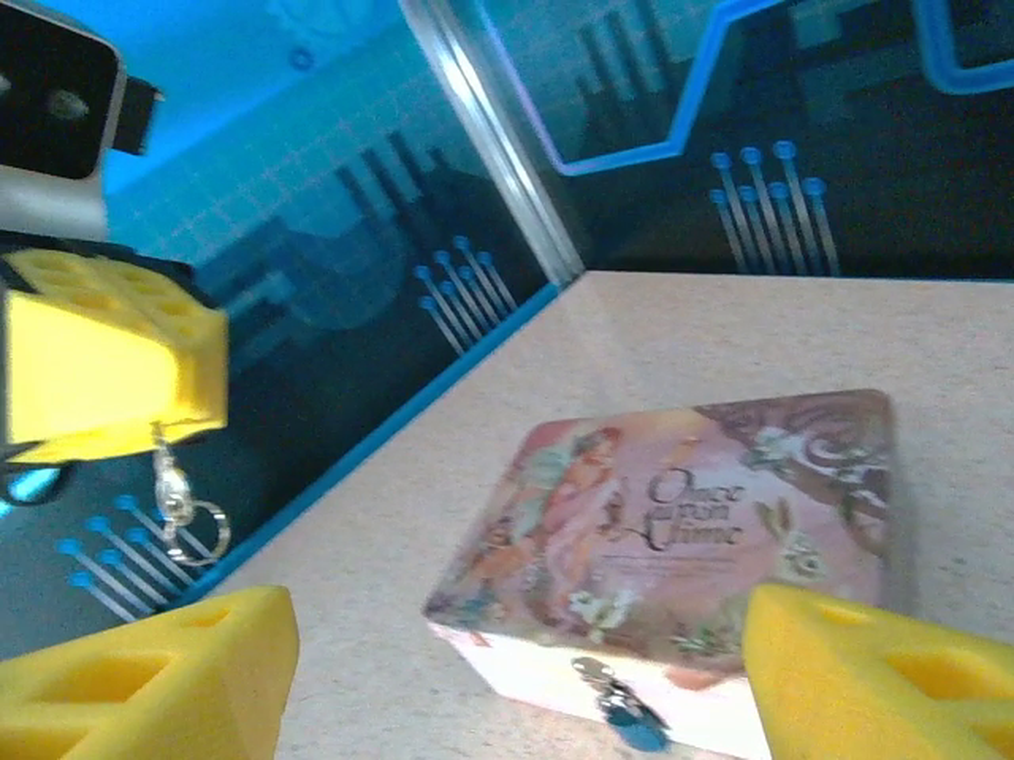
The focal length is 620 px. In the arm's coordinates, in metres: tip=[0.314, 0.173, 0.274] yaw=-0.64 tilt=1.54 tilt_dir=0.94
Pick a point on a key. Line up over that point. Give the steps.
Key: pixel (171, 496)
Spot straight below the gripper: below the image
Gap right in the image ≈ -0.085 m
Gap up in the image ≈ 0.056 m
Image right, in the arm's axes = (cos(yaw), sin(yaw)) = (cos(-0.64), sin(-0.64)) = (0.802, -0.597)
Image up, in the arm's axes = (-sin(yaw), cos(yaw)) = (0.597, 0.802)
Move = gap right * image right + gap up * image up = -0.085 * (0.802, -0.597) + 0.056 * (0.597, 0.802) = (-0.035, 0.096) m
Goal = tip + move = (0.314, 0.173) + (-0.035, 0.096) = (0.279, 0.269) m
Length of the move = sqrt((-0.035)^2 + 0.096^2) = 0.102 m
Lined up before the move (within 0.02 m)? 0.102 >= 0.02, so no
